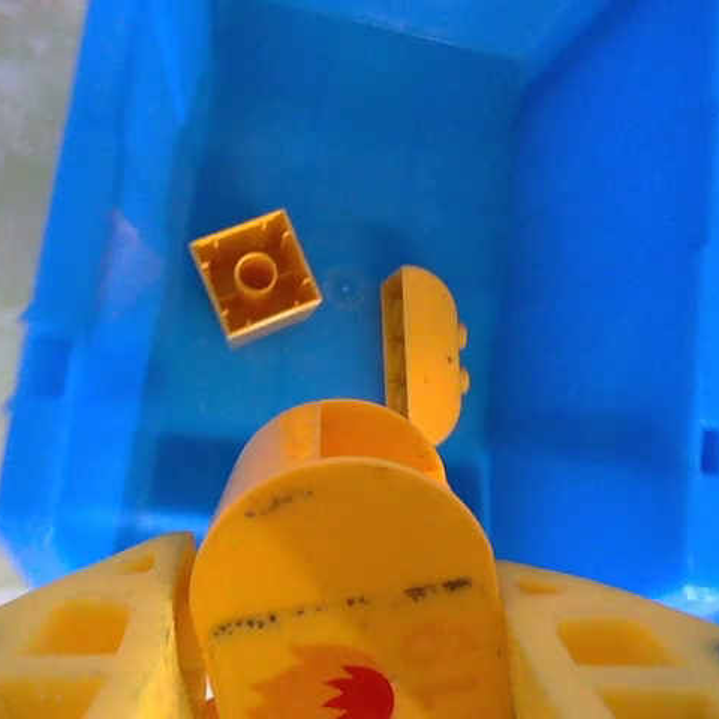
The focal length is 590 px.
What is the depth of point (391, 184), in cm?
23.7
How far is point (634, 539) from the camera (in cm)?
14.4
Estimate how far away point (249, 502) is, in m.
0.065
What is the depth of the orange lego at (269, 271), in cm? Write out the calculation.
Actual span ≈ 3.2 cm
Edges: (210, 296), (303, 257)
Apparent span = √((303 - 210)² + (296 - 257)²) = 101 px
Distance from the camera = focal length × actual span / apparent span = 590 × 3.2 / 101 = 18.7 cm
